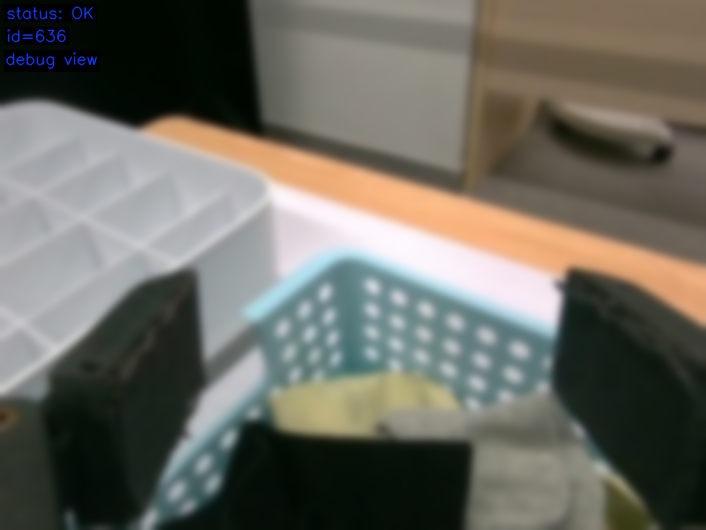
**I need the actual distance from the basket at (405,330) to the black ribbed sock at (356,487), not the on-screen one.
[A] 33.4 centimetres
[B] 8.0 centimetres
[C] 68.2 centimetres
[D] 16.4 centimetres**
B

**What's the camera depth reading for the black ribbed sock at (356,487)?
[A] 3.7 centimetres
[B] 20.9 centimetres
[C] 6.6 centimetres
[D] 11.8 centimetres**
B

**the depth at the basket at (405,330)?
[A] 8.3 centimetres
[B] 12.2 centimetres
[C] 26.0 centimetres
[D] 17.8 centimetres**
C

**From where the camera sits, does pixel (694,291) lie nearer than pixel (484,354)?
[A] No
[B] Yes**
A

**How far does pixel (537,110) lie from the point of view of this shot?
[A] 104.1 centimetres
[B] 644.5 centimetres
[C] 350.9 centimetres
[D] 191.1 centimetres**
D

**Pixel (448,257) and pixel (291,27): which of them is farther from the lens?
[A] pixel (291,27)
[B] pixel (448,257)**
A

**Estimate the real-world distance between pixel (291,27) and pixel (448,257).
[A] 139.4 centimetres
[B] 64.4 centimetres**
A

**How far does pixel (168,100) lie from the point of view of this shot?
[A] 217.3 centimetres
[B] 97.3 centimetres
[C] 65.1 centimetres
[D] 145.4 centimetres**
D

